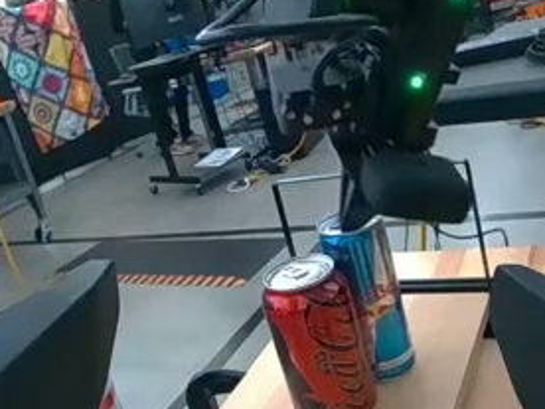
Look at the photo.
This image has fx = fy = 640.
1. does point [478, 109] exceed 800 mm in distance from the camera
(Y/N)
Y
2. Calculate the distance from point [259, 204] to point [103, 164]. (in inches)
approx. 105.0 in
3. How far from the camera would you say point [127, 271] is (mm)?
approx. 3516 mm
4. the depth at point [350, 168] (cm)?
approx. 44.2 cm
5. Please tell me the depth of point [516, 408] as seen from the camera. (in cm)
approx. 53.1 cm
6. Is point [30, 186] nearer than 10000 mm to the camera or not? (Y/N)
Y
